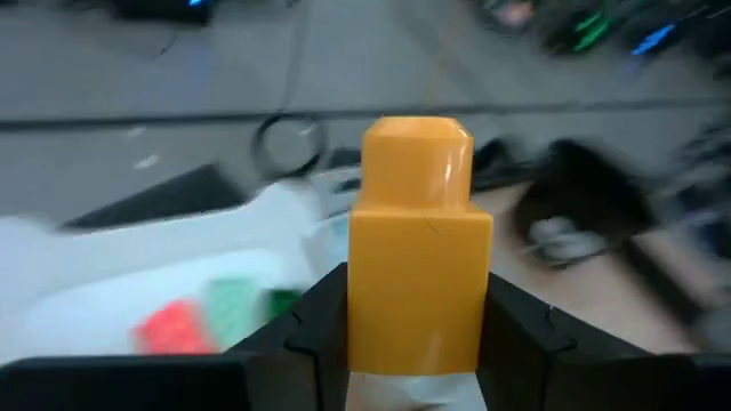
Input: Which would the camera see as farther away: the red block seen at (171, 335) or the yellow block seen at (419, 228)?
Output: the red block
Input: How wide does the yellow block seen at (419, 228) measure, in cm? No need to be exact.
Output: I'd put it at 3 cm.
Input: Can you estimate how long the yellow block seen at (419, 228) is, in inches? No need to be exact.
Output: It's about 2 in long.
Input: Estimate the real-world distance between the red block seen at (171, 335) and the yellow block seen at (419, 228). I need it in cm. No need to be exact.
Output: roughly 23 cm
